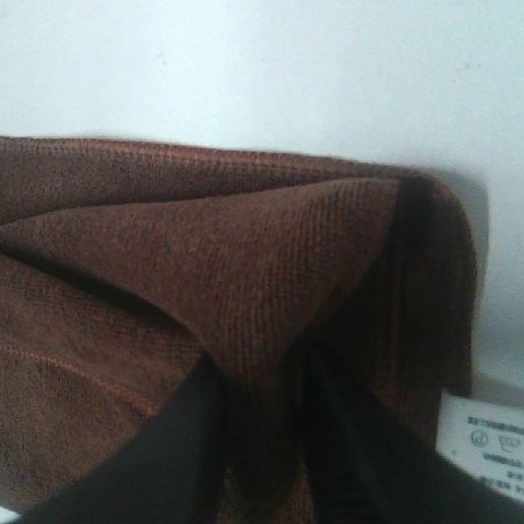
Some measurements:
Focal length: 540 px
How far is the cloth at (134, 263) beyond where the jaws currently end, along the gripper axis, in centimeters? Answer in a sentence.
To be level with the cloth at (134, 263), the gripper must still advance 2.1 centimeters.
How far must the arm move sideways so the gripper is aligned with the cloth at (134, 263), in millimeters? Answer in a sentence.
To be in line with the cloth at (134, 263), the fingertips should slide 31 millimeters left.
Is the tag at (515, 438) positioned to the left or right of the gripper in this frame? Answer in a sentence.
To center on the tag at (515, 438), the arm must translate right.
